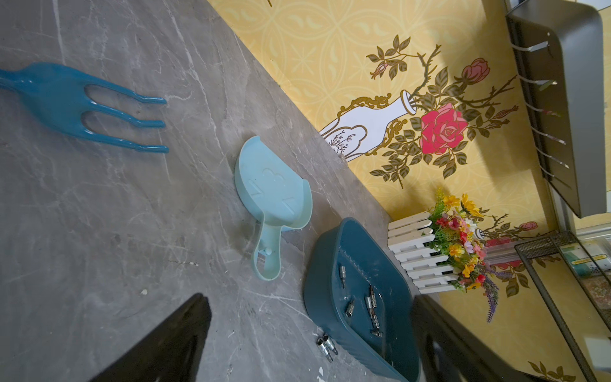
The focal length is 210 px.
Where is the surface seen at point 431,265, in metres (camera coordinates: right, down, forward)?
(0.341, 0.206, 0.583)

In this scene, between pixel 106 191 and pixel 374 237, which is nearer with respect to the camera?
pixel 106 191

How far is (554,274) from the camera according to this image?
0.64 metres

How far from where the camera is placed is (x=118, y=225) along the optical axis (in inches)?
7.28

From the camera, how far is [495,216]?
67.8 centimetres

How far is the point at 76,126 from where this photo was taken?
180 mm

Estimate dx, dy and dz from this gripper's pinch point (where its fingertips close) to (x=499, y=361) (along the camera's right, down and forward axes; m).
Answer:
(0.054, -0.004, -0.035)

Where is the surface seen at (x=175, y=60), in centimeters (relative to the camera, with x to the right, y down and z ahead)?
(-18.2, -16.2, 29.3)

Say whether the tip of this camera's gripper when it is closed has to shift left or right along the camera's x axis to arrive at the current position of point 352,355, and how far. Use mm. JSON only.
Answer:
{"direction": "right", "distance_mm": 68}

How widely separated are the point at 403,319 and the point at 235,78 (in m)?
0.52

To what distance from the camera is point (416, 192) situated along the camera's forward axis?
2.181 feet

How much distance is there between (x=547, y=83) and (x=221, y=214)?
19.79 inches

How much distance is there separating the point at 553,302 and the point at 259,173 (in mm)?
870

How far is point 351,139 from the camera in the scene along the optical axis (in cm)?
57.7

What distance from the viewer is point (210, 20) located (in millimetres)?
381

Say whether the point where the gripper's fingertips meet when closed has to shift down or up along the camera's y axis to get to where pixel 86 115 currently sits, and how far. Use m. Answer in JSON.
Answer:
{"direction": "up", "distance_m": 0.110}

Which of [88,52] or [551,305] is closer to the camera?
[88,52]

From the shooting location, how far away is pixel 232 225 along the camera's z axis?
0.27 meters

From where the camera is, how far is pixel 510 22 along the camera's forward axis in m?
0.34

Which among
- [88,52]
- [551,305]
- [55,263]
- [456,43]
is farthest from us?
[551,305]

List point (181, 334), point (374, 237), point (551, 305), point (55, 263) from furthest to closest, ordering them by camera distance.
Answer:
1. point (551, 305)
2. point (374, 237)
3. point (55, 263)
4. point (181, 334)

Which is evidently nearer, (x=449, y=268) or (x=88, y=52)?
(x=88, y=52)

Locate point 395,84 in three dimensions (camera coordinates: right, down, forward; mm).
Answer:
(195, -209, 471)

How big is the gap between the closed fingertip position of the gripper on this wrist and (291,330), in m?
0.22

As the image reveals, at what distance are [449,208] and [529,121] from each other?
0.23m

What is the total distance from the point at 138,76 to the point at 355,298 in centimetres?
44.7

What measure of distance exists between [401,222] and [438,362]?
597 millimetres
